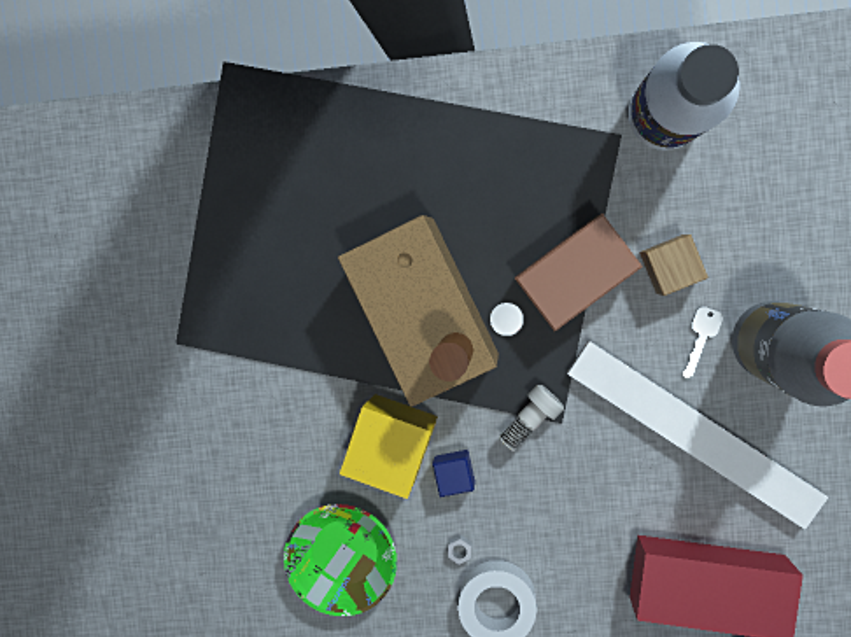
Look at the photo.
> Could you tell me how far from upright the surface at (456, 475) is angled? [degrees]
Around 90°
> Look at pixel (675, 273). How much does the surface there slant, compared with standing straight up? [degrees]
Around 90°
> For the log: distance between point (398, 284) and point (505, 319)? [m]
Around 0.10 meters
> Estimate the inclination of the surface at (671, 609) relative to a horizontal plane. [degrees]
Around 0°
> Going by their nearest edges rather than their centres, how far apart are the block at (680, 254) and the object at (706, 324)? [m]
Around 0.02 meters
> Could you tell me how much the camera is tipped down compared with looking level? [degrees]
Around 82°
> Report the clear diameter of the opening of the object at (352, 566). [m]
Around 0.08 meters
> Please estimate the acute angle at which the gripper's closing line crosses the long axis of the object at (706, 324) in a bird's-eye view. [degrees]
Around 72°
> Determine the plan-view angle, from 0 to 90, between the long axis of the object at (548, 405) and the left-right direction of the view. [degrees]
Around 48°
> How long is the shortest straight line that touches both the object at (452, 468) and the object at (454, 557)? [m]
Around 0.04 meters
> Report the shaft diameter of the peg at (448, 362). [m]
Around 0.02 meters
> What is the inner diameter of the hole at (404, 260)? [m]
Around 0.01 meters
